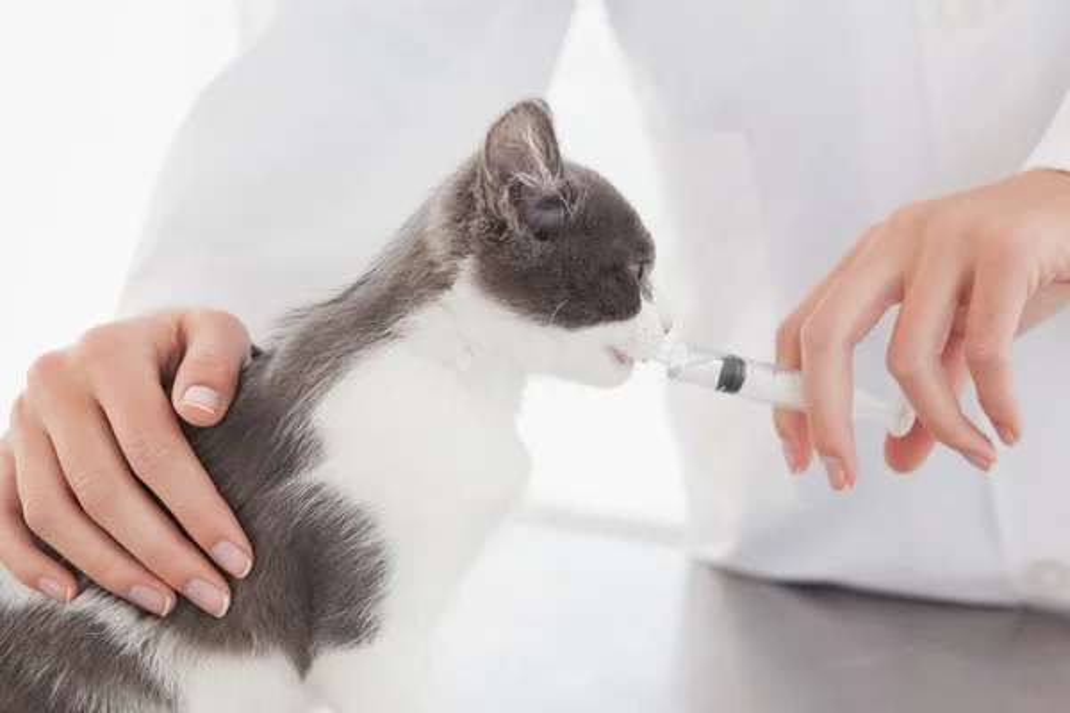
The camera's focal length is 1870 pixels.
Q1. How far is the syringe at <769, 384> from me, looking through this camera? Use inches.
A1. Somewhere near 25.2 in.

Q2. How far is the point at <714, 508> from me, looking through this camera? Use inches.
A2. Somewhere near 32.6 in.

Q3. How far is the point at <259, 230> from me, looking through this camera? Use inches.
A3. Somewhere near 28.8 in.

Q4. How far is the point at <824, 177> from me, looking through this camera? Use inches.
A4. Somewhere near 30.2 in.

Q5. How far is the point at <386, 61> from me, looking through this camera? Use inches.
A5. Somewhere near 30.3 in.

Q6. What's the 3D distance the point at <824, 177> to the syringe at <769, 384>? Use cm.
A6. Roughly 15.5 cm in a straight line.

